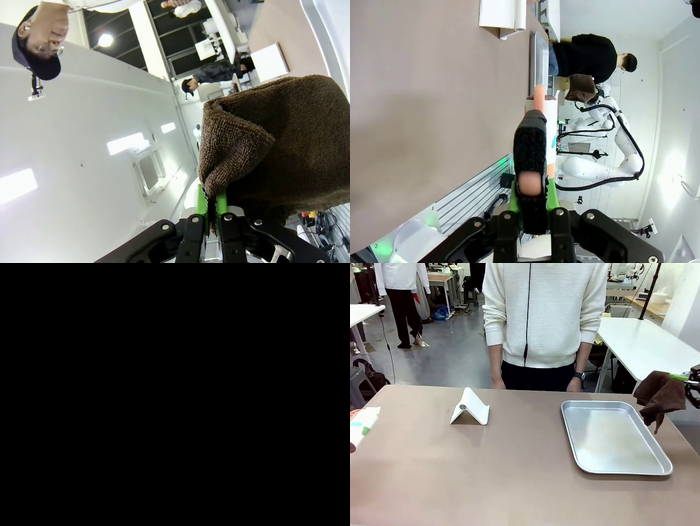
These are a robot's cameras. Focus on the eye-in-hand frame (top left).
- How much distance separates the camera from the cloth located at (284,142)? Tell me briefly.
- Depth: 0.12 m.
- How much distance separates the camera from the point at (123,196)? Tell me briefly.
- Depth: 2.49 m.
- How much distance separates the camera from the point at (158,172)? Tell me briefly.
- Depth: 3.68 m.
- How much distance separates the camera from the point at (11,107)? Tell me briefly.
- Depth: 1.29 m.
